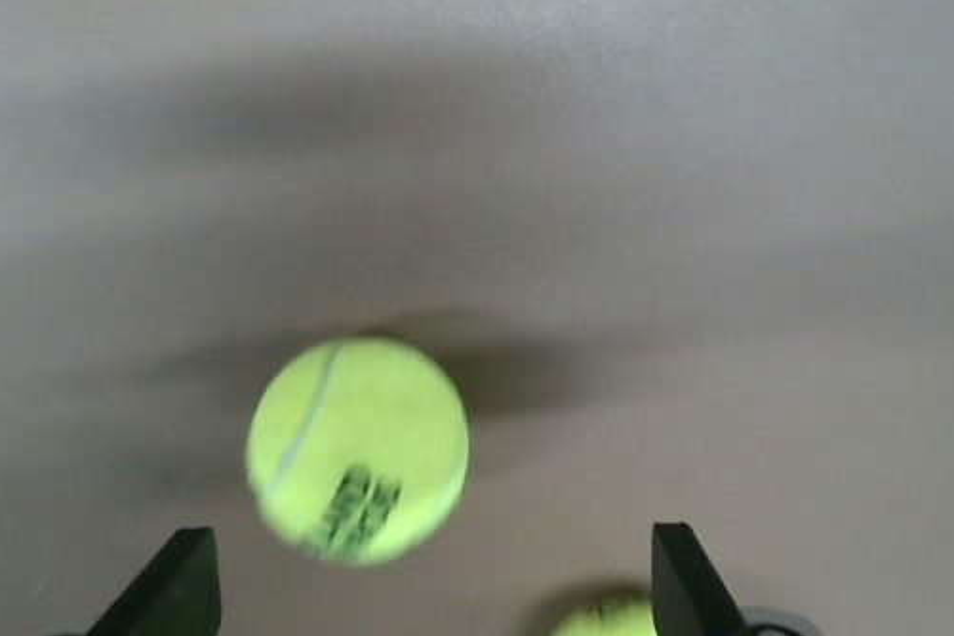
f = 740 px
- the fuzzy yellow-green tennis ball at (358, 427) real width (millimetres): 66
